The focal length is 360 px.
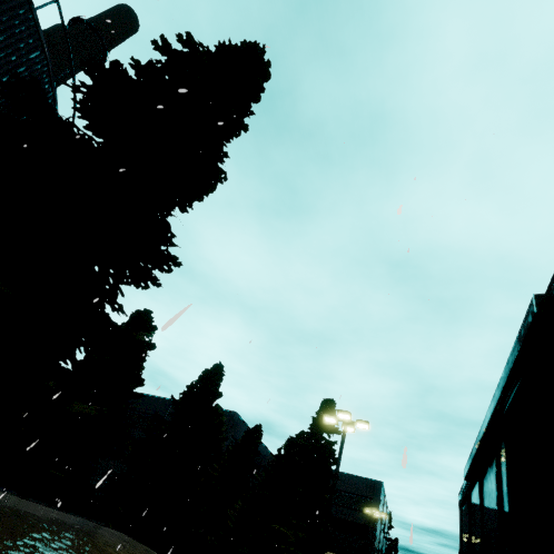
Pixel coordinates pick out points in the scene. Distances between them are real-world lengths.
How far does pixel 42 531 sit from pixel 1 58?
51.0 ft

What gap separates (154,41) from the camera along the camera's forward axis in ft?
37.1

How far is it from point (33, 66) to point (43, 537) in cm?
1568

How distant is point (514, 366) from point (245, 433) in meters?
31.6

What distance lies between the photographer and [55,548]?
11141 mm

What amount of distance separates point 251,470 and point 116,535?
1271 cm

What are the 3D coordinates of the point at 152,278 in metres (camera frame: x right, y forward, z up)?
(-3.59, 10.55, -0.12)

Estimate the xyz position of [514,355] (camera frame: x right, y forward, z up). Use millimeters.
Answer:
(2171, 3114, -728)

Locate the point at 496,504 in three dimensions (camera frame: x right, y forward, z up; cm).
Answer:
(254, 380, -264)

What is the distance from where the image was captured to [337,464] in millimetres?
17347

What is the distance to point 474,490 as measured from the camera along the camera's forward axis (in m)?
5.65

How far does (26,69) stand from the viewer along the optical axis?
40.1 ft

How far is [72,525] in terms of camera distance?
1548 centimetres

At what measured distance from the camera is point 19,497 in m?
19.8

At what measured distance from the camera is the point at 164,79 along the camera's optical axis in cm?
1028

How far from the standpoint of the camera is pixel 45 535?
39.5ft
